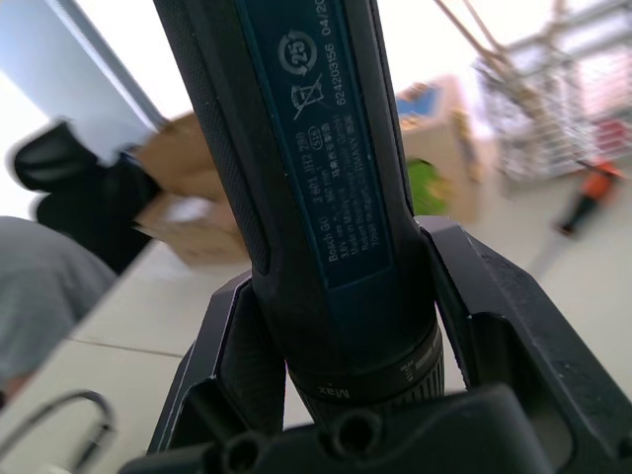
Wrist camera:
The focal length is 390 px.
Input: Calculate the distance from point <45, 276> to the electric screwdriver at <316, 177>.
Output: 94.4 cm
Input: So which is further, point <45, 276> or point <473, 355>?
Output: point <45, 276>
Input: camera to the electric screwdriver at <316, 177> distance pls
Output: 6.0 cm
